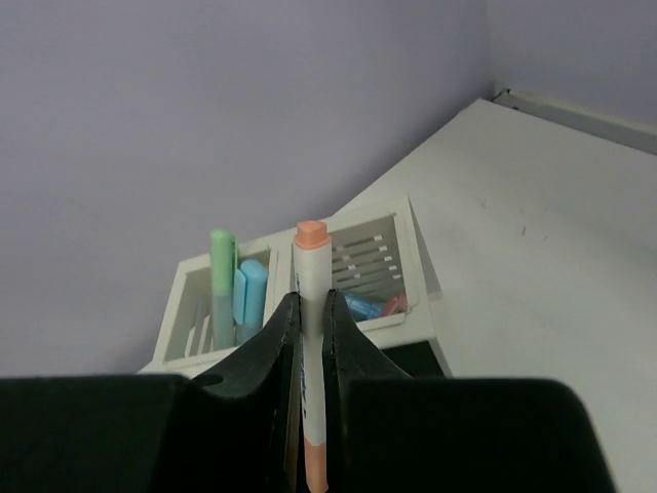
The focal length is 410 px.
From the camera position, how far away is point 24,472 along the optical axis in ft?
0.10

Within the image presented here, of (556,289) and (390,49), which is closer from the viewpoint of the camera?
(556,289)

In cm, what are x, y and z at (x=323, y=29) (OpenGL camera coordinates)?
(-0.6, 21.1, -38.7)

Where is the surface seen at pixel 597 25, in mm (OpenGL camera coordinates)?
(259, 217, -388)

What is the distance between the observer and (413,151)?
19.63 inches

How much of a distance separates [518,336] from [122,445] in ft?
1.08

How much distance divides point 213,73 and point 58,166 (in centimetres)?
15.1

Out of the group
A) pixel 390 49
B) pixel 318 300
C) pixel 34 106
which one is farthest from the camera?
pixel 390 49

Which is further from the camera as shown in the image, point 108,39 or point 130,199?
point 130,199

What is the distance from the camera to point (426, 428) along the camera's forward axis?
0.103ft

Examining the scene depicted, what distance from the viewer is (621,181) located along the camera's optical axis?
1.191 feet

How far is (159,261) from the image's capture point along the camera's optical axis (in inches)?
16.41

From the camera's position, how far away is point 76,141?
12.87 inches

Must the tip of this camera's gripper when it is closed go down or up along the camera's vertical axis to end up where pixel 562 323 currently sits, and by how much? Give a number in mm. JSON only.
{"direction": "down", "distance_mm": 37}

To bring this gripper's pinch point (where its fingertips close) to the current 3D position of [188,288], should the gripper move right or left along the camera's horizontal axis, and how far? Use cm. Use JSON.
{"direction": "left", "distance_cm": 10.2}

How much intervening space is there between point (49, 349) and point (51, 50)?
0.920ft

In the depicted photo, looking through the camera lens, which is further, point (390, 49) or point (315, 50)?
point (390, 49)

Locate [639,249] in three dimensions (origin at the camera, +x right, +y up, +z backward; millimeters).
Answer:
(246, 0, -319)

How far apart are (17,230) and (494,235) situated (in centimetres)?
41.8

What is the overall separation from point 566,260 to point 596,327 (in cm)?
6.3

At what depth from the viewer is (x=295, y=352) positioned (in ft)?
0.30

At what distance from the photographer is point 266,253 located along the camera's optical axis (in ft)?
0.95

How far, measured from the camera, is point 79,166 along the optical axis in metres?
0.34

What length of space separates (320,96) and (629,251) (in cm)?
31.3

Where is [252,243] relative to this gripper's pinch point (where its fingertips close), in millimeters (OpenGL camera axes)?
(-53, 23, -151)

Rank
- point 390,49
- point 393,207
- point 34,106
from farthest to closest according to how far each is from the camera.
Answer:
point 390,49 > point 34,106 > point 393,207

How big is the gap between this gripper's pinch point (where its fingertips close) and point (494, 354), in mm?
219
